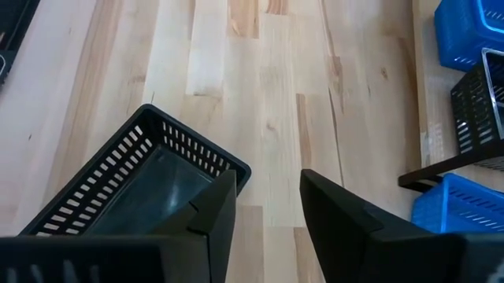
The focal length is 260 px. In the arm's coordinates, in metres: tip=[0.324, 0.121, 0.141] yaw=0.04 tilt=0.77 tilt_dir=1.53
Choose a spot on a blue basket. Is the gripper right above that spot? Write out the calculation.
Blue basket: pixel (461, 207)
Where the gripper would land: (248, 221)
Gap right in the picture ≈ 0.211 m
Gap up in the picture ≈ 0.014 m
Picture right, in the arm's axes = (cos(yaw), sin(yaw)) = (cos(0.04), sin(0.04)) = (0.999, 0.040)
Picture up, in the arm's axes = (-sin(yaw), cos(yaw)) = (-0.040, 0.999)
Move = gap right * picture right + gap up * picture up = 0.211 * (0.999, 0.040) + 0.014 * (-0.040, 0.999) = (0.210, 0.022) m
Target = tip + move = (0.324, 0.121) + (0.210, 0.022) = (0.534, 0.143) m
Distance to move = sqrt(0.210^2 + 0.022^2) = 0.211 m
Lined up (within 0.02 m)? 0.211 >= 0.02, so no
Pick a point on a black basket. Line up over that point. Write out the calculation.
Black basket: pixel (478, 90)
Where the gripper would land: (248, 221)
Gap right in the picture ≈ 0.207 m
Gap up in the picture ≈ 0.109 m
Picture right, in the arm's axes = (cos(yaw), sin(yaw)) = (cos(0.04), sin(0.04)) = (0.999, 0.040)
Picture up, in the arm's axes = (-sin(yaw), cos(yaw)) = (-0.040, 0.999)
Move = gap right * picture right + gap up * picture up = 0.207 * (0.999, 0.040) + 0.109 * (-0.040, 0.999) = (0.202, 0.117) m
Target = tip + move = (0.324, 0.121) + (0.202, 0.117) = (0.526, 0.238) m
Distance to move = sqrt(0.202^2 + 0.117^2) = 0.233 m
Lined up before moving (within 0.02 m)? 0.233 >= 0.02, so no
